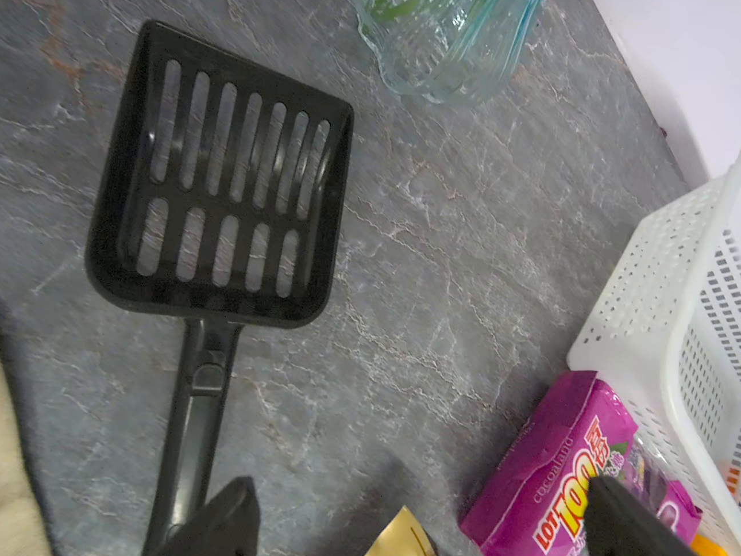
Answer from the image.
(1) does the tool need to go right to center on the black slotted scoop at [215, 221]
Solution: no
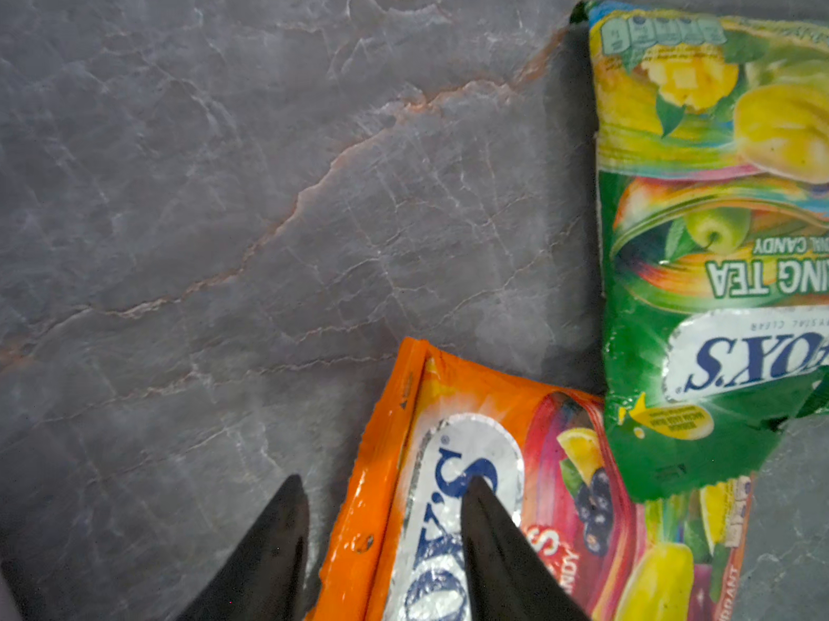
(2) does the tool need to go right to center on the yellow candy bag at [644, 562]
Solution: yes
